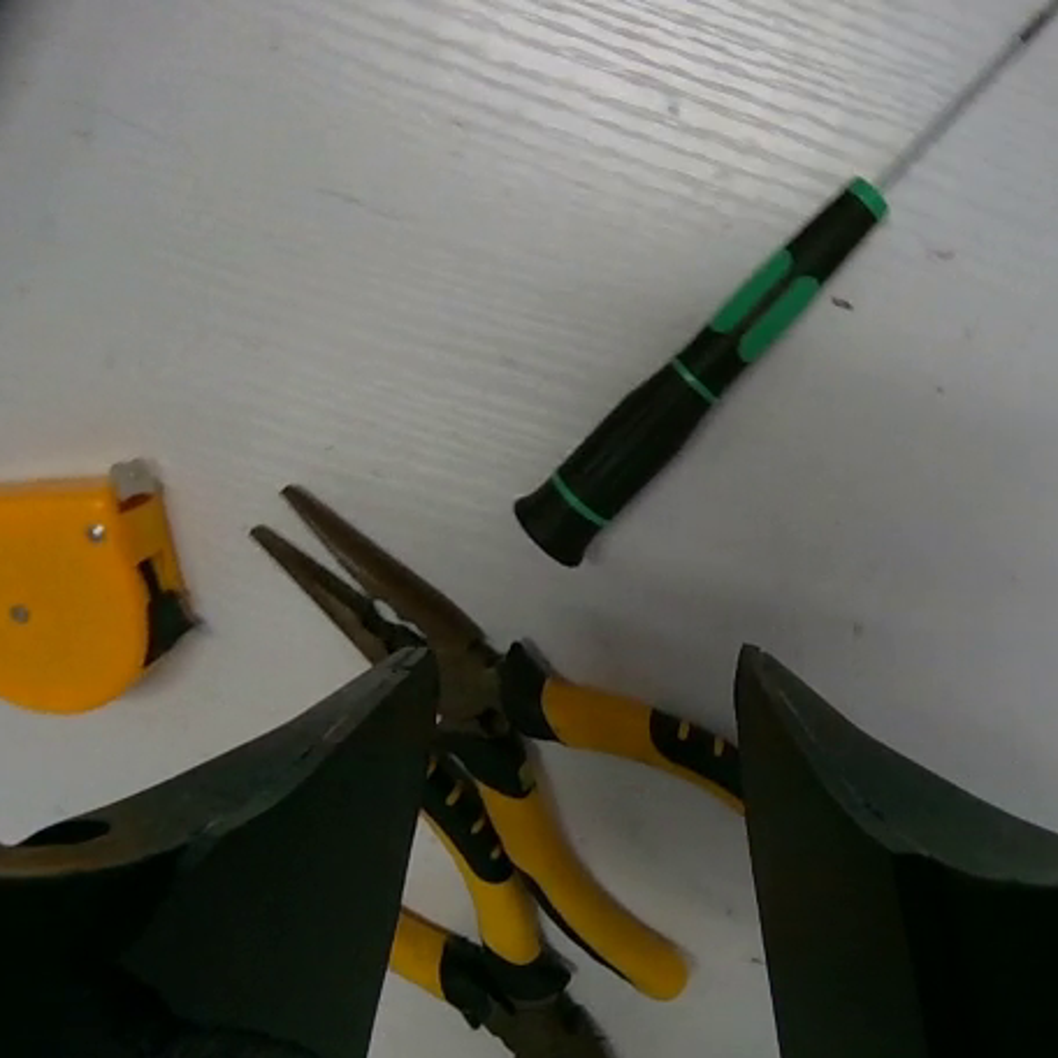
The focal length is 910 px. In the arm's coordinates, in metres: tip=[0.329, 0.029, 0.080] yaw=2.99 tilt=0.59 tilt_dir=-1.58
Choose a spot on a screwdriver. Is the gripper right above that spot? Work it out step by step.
Screwdriver: at (562, 516)
Where the gripper would land: (624, 556)
Error right in the picture ≈ -0.012 m
Error up in the picture ≈ 0.012 m
Picture right, in the arm's axes = (cos(yaw), sin(yaw)) = (cos(2.99), sin(2.99)) = (-0.989, 0.151)
Picture up, in the arm's axes = (-sin(yaw), cos(yaw)) = (-0.151, -0.989)
Move = error right * picture right + error up * picture up = -0.012 * (-0.989, 0.151) + 0.012 * (-0.151, -0.989) = (0.010, -0.014) m
Goal = tip + move = (0.329, 0.029) + (0.010, -0.014) = (0.339, 0.015) m
Length of the move = sqrt(0.010^2 + (-0.014)^2) = 0.017 m
Lined up (within 0.02 m)? 0.017 < 0.02, so yes
